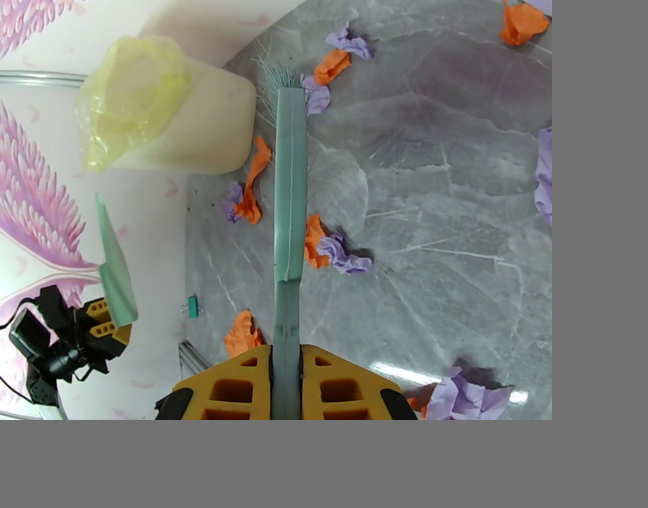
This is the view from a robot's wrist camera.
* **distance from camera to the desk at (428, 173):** 24 cm
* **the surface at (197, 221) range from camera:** 67 cm
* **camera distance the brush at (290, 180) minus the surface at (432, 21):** -14 cm
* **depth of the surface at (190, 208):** 72 cm
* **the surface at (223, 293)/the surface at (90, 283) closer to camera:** The surface at (223, 293)
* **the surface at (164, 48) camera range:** 36 cm
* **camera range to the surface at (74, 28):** 38 cm
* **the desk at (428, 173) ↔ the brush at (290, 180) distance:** 21 cm
